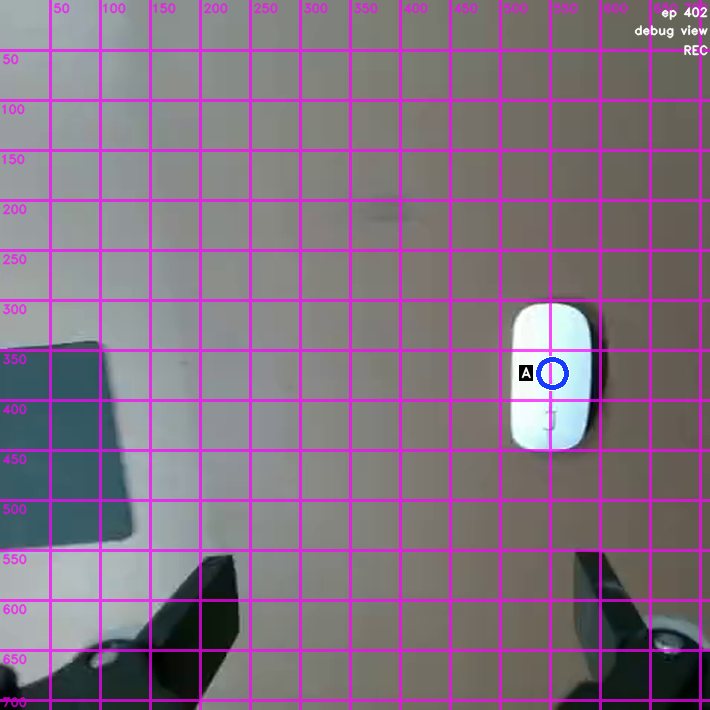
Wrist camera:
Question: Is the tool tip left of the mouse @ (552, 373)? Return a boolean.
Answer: True

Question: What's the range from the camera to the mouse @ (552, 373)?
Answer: 41.8cm.

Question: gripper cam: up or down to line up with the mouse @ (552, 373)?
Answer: Up.

